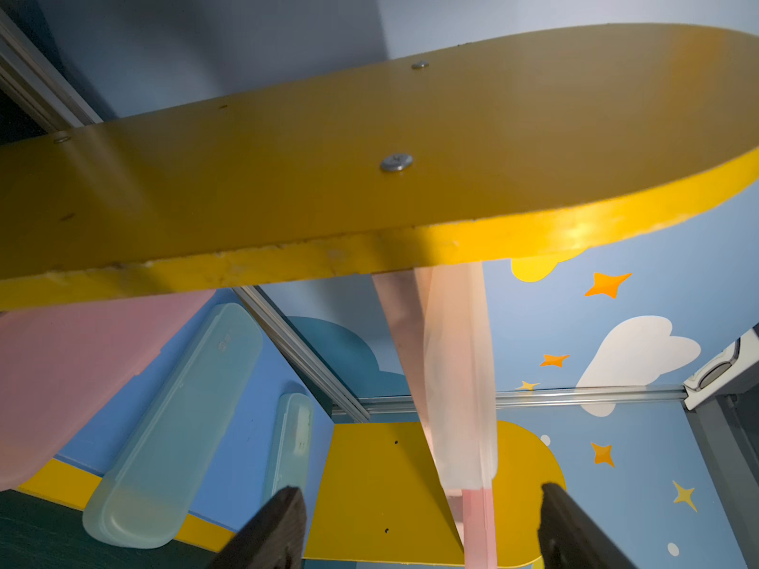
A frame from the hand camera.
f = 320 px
Q1. How far away along the pointing direction is the counter pink case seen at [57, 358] from the gripper fingertips? Measure in metres.
A1. 0.104m

Q2. Lateral shift needed to align the end effector with the counter pink case? Measure in metres.
A2. 0.231m left

